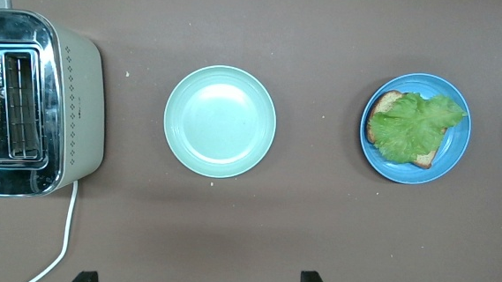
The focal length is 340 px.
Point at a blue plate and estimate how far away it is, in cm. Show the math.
Pixel: (458, 150)
Endpoints: (359, 129), (471, 129)
Size in pixels = 471 - 359 = 112 px
Physical size ≈ 19.8 cm
Distance = focal length * physical size / size in pixels = 340 * 19.8 / 112 = 60.1 cm
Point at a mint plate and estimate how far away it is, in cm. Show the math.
Pixel: (220, 121)
Endpoints: (179, 81), (259, 161)
Size in pixels = sqrt((259 - 179)^2 + (161 - 81)^2) = 113 px
Physical size ≈ 19.9 cm
Distance = focal length * physical size / size in pixels = 340 * 19.9 / 113 = 59.9 cm
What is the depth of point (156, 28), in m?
0.611
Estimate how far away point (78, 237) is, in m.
0.658
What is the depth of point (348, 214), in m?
0.649
